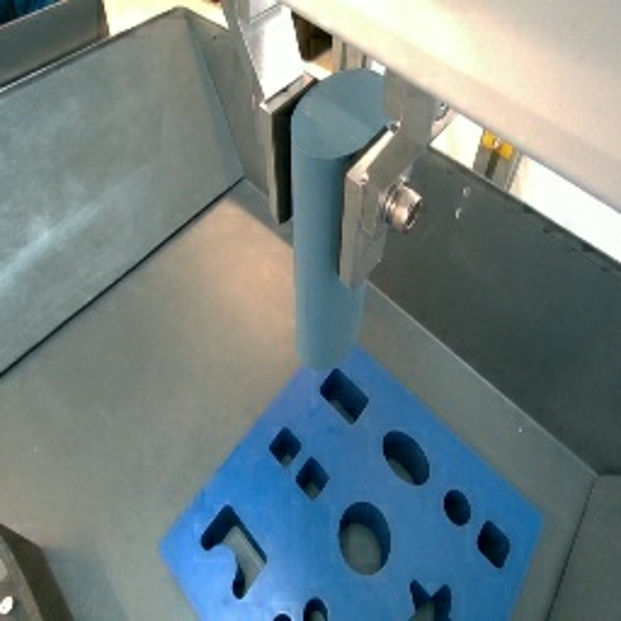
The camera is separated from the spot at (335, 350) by 18.5 cm.
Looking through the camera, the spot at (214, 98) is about 55.5 cm away.
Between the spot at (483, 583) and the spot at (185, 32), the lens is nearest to the spot at (483, 583).
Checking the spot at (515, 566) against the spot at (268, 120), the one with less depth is the spot at (268, 120).
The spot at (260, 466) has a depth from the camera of 33.4 cm.
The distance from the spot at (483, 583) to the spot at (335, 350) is 21.9 cm.
